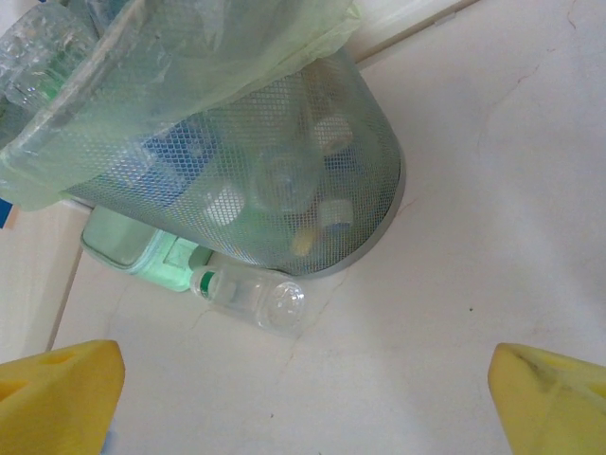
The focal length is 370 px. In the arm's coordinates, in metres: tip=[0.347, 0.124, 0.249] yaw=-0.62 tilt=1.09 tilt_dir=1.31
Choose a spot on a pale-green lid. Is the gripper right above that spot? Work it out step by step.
Pale-green lid: pixel (128, 246)
Going straight down, the gripper lands at: (491, 410)
Gap right in the picture ≈ -0.372 m
Gap up in the picture ≈ 0.196 m
Picture right, in the arm's axes = (cos(yaw), sin(yaw)) = (cos(-0.62), sin(-0.62)) = (0.814, -0.581)
Picture up, in the arm's axes = (-sin(yaw), cos(yaw)) = (0.581, 0.814)
Move = gap right · picture right + gap up · picture up = -0.372 · (0.814, -0.581) + 0.196 · (0.581, 0.814) = (-0.189, 0.376) m
New position = tip + move = (0.347, 0.124) + (-0.189, 0.376) = (0.158, 0.500) m
Distance to move = √((-0.189)² + 0.376²) = 0.421 m
Lined up (within 0.02 m)? 0.421 ≥ 0.02, so no
